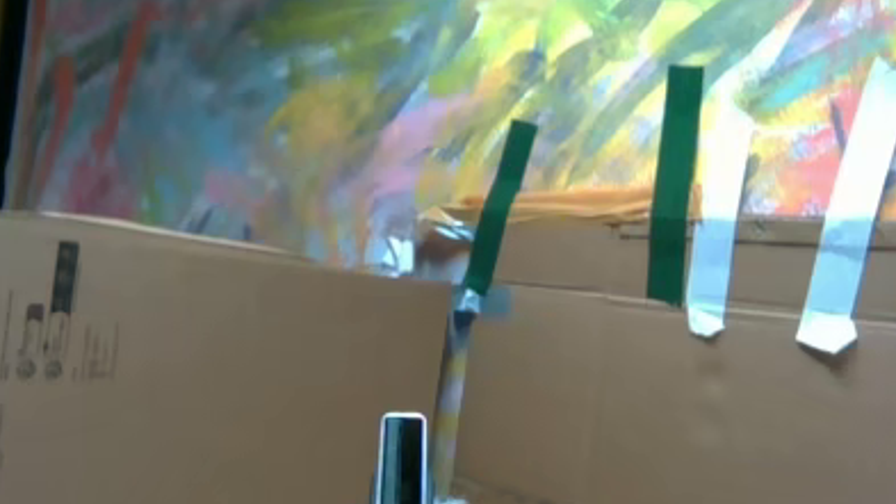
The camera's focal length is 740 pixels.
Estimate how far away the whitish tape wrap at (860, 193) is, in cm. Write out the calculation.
Physical size ≈ 30.3 cm
Endpoints: (822, 349), (891, 70)
Size in pixels = √((891 - 822)² + (349 - 70)²) = 287 px
Distance from the camera = focal length · physical size / size in pixels = 740 · 30.3 / 287 = 78.1 cm
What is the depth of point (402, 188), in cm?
116.2
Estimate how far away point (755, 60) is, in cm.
86.0
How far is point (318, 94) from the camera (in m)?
1.291
